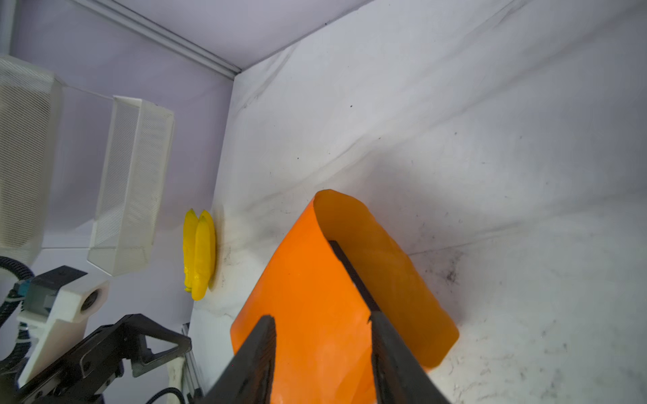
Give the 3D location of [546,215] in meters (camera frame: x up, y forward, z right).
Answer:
(-0.012, 0.143, 0.143)

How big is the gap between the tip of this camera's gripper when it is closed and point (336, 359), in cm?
6.2

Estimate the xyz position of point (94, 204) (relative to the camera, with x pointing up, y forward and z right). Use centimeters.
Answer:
(-1.9, 51.4, -51.0)

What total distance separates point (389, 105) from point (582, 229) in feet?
0.561

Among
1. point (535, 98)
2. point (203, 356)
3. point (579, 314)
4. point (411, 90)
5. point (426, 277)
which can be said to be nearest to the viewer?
point (579, 314)

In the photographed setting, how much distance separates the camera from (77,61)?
0.464m

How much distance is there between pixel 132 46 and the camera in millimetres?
511

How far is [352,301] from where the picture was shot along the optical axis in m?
0.141

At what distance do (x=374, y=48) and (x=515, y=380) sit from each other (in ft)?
0.989

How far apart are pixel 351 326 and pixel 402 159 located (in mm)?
149

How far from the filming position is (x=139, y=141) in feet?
1.407

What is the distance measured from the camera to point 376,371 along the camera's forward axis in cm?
8.5

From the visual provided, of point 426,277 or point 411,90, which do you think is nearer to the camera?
point 426,277

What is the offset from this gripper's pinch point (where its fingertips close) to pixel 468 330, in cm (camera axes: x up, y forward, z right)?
(-4.2, 7.1, 11.0)

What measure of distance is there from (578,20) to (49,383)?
1.596 ft

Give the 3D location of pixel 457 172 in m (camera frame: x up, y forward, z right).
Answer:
(0.017, 0.184, 0.111)

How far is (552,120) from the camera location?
0.479ft

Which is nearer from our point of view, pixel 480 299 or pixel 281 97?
pixel 480 299

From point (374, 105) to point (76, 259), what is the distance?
0.697m

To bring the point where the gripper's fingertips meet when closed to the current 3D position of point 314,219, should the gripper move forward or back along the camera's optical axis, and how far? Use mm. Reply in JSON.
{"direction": "forward", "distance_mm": 92}

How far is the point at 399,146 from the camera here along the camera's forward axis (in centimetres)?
22.5

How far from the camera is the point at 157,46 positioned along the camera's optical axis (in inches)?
21.12

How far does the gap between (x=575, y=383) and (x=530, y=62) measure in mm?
188

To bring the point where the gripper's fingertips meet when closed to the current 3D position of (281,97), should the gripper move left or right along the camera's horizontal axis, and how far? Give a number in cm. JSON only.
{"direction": "left", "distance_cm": 6.9}

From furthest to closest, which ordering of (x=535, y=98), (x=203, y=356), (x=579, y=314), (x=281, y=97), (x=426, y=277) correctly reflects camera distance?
(x=203, y=356) > (x=281, y=97) > (x=426, y=277) > (x=535, y=98) > (x=579, y=314)

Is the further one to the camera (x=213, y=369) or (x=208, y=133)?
(x=208, y=133)

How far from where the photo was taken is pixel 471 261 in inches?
6.68
